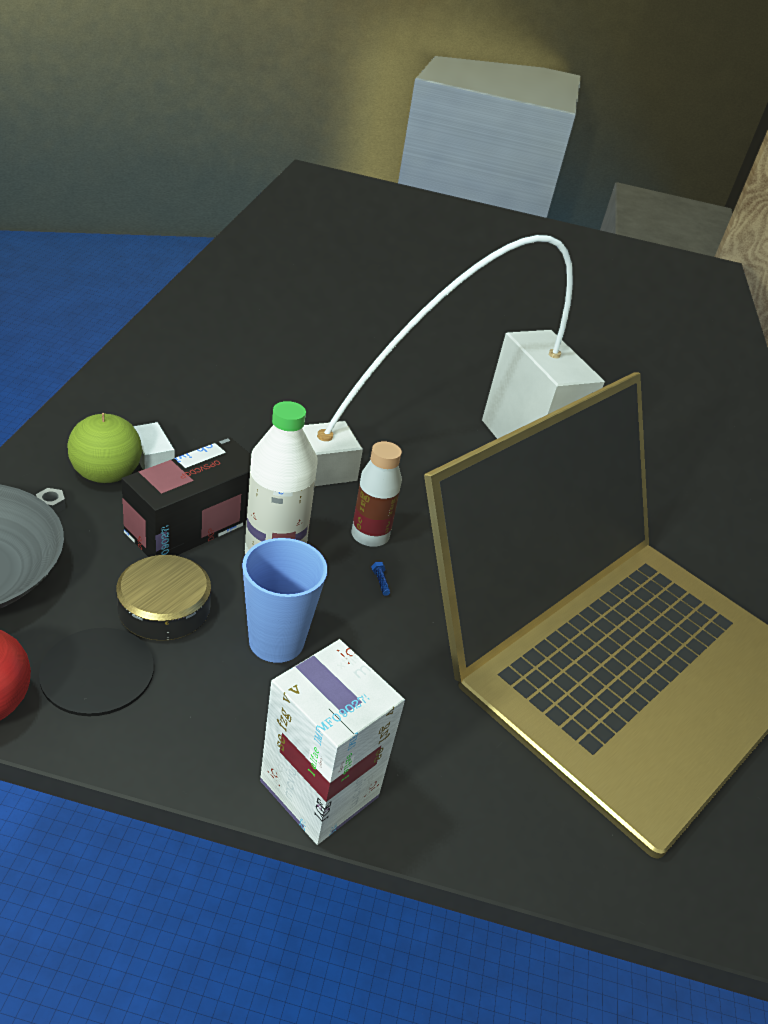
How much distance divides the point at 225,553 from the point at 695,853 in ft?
1.691

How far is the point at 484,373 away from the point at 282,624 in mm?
642

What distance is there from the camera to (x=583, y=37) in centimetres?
337.8

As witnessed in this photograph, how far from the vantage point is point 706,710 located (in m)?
0.807

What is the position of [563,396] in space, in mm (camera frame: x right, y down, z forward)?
(211, -136, 1005)

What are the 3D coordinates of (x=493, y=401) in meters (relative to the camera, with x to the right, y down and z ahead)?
(0.144, -0.145, 1.122)

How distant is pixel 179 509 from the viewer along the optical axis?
32.83 inches

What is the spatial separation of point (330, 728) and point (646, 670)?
0.383 m

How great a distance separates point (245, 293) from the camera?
1334 mm

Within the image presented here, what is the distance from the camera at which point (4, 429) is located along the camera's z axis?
7.617ft

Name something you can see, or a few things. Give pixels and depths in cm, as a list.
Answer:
- block (154, 445): 96.1 cm
- cup (277, 612): 73.1 cm

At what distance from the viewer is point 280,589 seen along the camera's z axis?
0.799 meters

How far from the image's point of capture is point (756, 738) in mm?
790

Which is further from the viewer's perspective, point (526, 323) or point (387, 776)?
point (526, 323)

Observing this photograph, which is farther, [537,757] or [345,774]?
[537,757]

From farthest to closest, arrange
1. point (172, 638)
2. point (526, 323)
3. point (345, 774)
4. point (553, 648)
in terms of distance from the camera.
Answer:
point (526, 323) > point (553, 648) > point (172, 638) > point (345, 774)

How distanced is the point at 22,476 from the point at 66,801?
0.847 meters

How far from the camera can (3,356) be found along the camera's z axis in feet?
8.495
